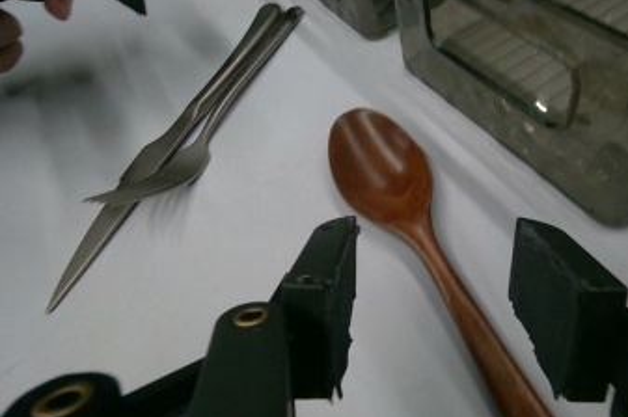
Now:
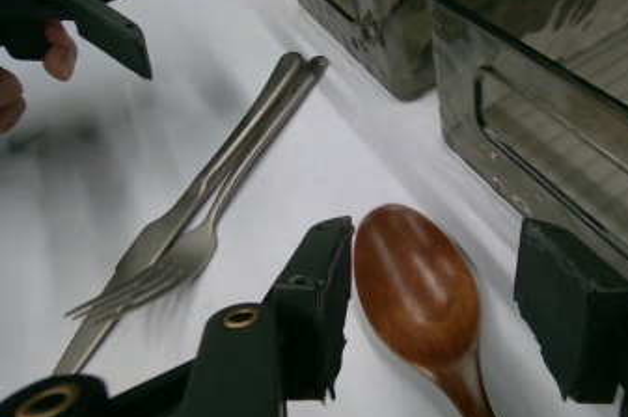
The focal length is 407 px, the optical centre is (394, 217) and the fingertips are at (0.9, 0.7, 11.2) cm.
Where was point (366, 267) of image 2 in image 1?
[339, 158]
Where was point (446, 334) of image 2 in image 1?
[405, 202]
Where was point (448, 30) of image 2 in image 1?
out of view
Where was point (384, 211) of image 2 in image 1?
[354, 114]
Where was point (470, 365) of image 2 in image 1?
[424, 219]
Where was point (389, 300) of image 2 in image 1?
[360, 184]
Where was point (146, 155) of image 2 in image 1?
[139, 92]
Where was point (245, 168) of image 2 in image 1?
[232, 96]
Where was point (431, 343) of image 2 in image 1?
[393, 210]
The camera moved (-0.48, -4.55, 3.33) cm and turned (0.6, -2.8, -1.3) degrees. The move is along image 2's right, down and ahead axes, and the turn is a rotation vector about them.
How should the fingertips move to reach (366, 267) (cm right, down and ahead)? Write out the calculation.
Match in image 1: (339, 158)
Lens distortion: small
Without the rotation = (339, 158) rotated by (-0.6, 2.8, 1.3) degrees = (360, 162)
Disparity in y = 162 - 267 = -105 px
Pixels from centre = 162 - 217 = -55 px
Depth = (focal length · move down - pixels from centre · move ahead) / disparity = (407 · (-4.55) - (-55) · 3.33) / (-105) = (-1851.85 - (-183.15)) / (-105) = -1668.7 / (-105) = 15.9 cm
Right of the camera = (x - centre x) · depth / focal length = (366 - 394) · 15.9 / 407 = -1.1 cm
Down from the camera = (y - centre y) · depth / focal length = (267 - 217) · 15.9 / 407 = 2.0 cm
Offset = (right, down, depth) - fingertips = (-1.1, 2.0, 15.9) - (0.9, 0.7, 11.2) = (-2.0, 1.3, 4.7) cm
If I closed now, would that point be between the fingertips? no
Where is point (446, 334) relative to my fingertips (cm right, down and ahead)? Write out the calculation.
Match in image 1: (405, 202)
Lens distortion: small
Without the rotation = (405, 202) rotated by (-0.6, 2.8, 1.3) degrees = (425, 207)
Disparity in y = 207 - 334 = -127 px
Pixels from centre = 207 - 217 = -10 px
Depth = (focal length · move down - pixels from centre · move ahead) / disparity = (407 · (-4.55) - (-10) · 3.33) / (-127) = (-1851.85 - (-33.3)) / (-127) = -1818.55 / (-127) = 14.3 cm
Right of the camera = (x - centre x) · depth / focal length = (446 - 394) · 14.3 / 407 = 1.8 cm
Down from the camera = (y - centre y) · depth / focal length = (334 - 217) · 14.3 / 407 = 4.1 cm
Offset = (right, down, depth) - fingertips = (1.8, 4.1, 14.3) - (0.9, 0.7, 11.2) = (0.9, 3.4, 3.1) cm
If I closed now, would that point be between the fingertips? no
